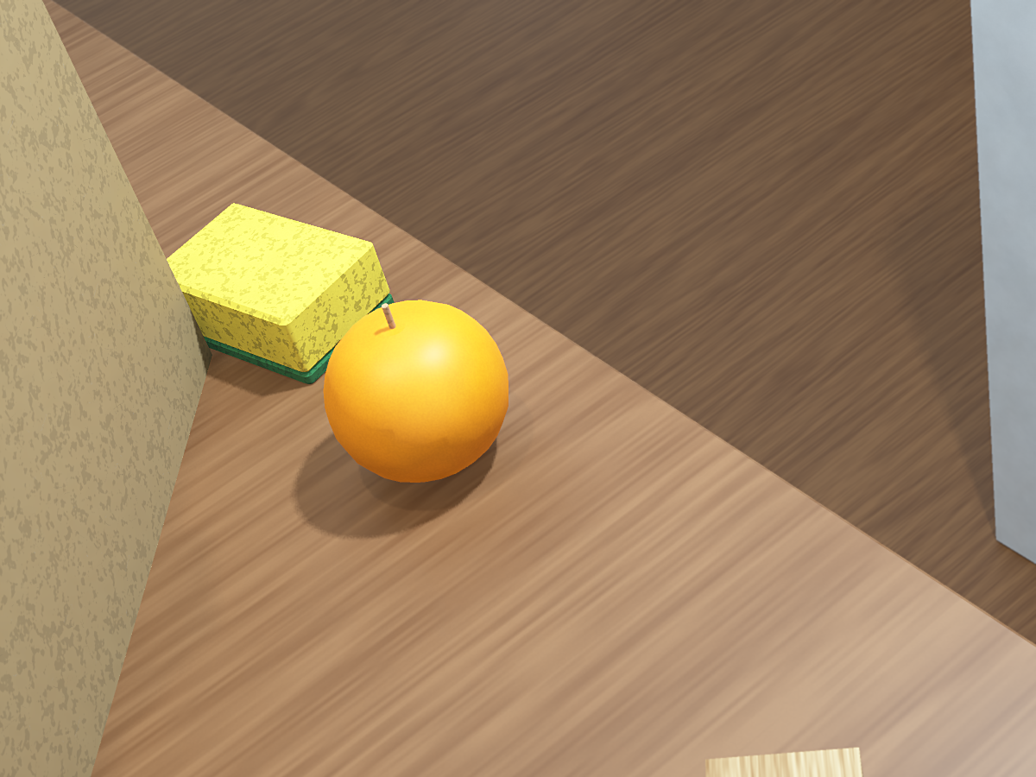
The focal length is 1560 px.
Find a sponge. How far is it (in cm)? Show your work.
Pixel: (277, 288)
Endpoints: (250, 362), (302, 222)
Size in pixels = sqrt((302 - 250)^2 + (362 - 222)^2) = 149 px
True size ≈ 6.6 cm
Distance = focal length * true size / size in pixels = 1560 * 6.6 / 149 = 69.1 cm
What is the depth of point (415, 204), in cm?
224.9
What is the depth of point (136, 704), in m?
0.548
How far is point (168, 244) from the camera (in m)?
0.767
